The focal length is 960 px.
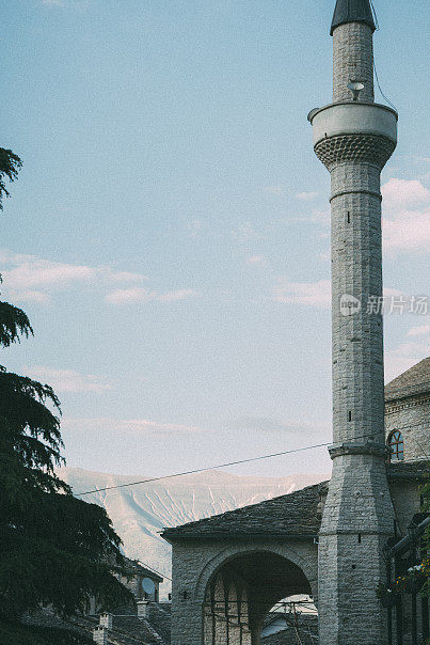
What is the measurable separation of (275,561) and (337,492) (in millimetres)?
9726

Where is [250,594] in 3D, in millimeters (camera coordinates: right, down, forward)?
(1334, 10268, 36410)

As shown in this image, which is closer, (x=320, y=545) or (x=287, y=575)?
(x=320, y=545)

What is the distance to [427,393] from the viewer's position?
2762cm

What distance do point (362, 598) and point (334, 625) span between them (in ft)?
3.06

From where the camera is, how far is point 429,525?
1760 cm

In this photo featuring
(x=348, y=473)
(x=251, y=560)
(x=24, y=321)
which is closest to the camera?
(x=24, y=321)

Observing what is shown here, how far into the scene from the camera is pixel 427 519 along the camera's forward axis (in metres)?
18.7

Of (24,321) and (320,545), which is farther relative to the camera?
(320,545)

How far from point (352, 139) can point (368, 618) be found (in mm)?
12594

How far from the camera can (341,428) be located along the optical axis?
2481 cm

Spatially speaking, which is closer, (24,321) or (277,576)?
(24,321)

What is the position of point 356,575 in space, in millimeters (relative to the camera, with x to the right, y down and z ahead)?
(3437, 6109, 23278)

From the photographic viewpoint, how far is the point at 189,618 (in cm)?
2571

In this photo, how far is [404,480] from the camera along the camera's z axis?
25.0m

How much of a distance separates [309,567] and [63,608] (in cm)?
1157

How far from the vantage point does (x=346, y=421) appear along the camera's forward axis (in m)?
24.8

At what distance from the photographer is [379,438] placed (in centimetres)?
2468

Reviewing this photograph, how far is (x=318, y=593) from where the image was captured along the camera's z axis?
2446 centimetres

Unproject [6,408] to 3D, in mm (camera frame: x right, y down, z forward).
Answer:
(-3286, 1356, 15183)

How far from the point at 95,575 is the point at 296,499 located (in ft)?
47.6

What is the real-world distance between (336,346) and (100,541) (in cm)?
1150

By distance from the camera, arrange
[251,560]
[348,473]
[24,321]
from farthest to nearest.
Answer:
[251,560], [348,473], [24,321]
